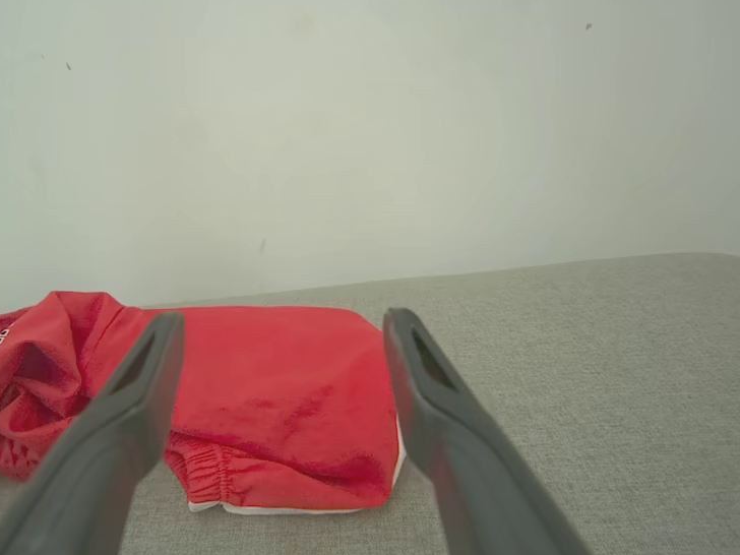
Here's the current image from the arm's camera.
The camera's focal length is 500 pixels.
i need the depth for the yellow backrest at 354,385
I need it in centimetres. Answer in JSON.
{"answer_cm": null}
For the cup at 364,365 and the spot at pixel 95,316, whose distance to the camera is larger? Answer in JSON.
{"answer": null}
what depth is the garment at 260,407 at
I need it in centimetres. Answer in JSON.
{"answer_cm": 23.5}
How far is it from the spot at pixel 731,130 over to the spot at pixel 93,280, in centimetres? Answer in JSON.
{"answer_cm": 78.3}
i need the depth for the spot at pixel 516,159
I need it in centimetres. Answer in JSON.
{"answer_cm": 60.2}
